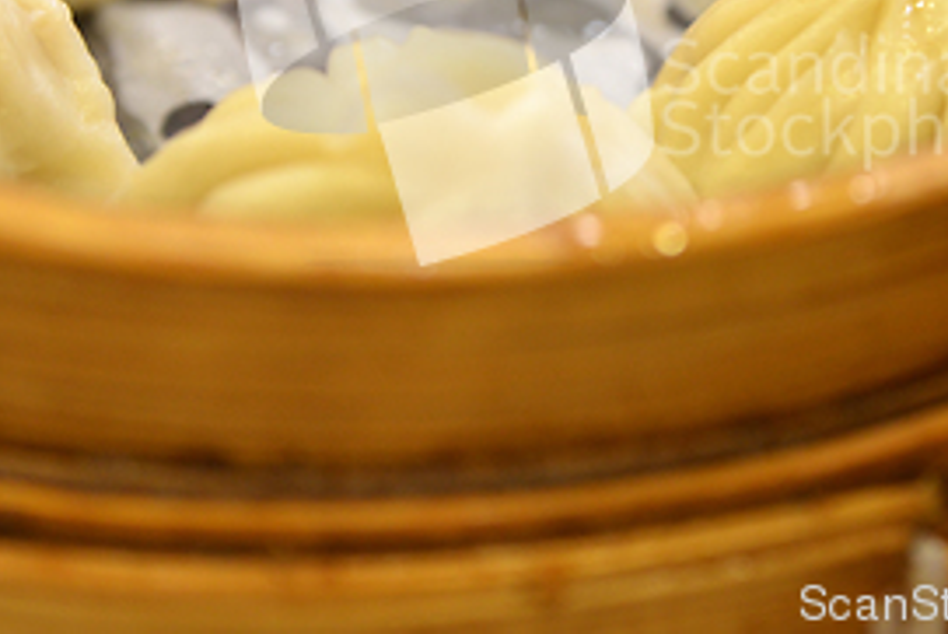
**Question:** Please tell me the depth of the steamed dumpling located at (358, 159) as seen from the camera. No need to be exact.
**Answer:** 0.25 m

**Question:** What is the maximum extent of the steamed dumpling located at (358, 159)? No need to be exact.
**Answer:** 0.05 m

